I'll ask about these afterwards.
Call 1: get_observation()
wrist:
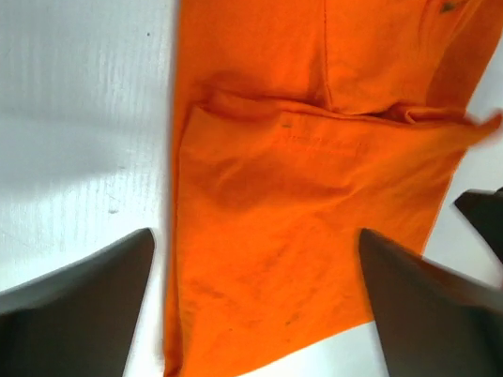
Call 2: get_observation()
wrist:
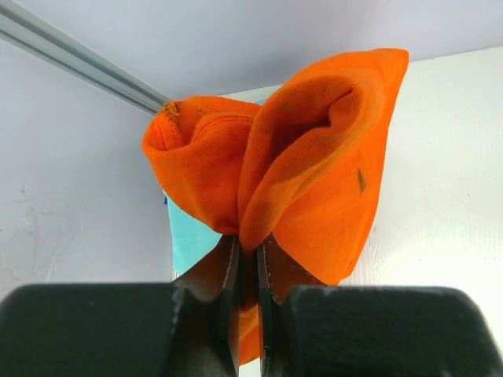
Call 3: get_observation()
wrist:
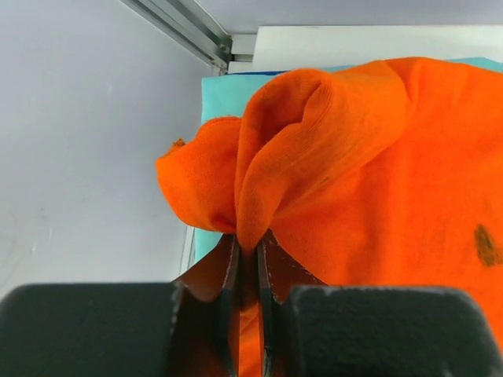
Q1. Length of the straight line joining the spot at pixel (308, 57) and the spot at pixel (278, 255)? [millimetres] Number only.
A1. 243

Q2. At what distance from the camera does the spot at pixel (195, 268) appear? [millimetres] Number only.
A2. 89

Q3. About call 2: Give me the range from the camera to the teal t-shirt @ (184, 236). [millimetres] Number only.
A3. 404

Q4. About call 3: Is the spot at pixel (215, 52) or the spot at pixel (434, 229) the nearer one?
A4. spot at pixel (434, 229)

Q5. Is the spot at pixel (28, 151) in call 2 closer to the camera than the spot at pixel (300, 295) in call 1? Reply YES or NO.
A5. NO

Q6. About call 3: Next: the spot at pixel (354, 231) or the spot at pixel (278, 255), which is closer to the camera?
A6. spot at pixel (278, 255)

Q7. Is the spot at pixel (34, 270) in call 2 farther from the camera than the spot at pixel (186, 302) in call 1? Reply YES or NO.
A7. YES

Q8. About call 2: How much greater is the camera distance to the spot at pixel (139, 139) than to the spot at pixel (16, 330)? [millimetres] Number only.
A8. 419

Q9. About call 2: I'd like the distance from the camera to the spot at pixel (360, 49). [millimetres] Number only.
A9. 360

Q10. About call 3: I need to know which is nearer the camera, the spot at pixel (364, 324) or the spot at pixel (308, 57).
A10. spot at pixel (364, 324)

